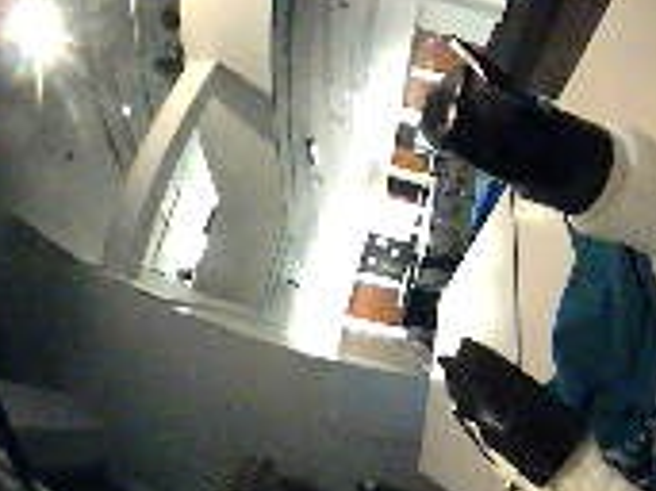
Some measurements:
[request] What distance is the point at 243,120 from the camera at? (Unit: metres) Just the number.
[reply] 3.73
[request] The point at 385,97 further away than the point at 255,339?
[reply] yes
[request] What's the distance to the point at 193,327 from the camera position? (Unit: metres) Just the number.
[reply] 2.46
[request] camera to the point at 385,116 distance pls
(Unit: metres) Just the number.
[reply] 5.66
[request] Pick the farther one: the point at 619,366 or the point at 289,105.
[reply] point at 289,105
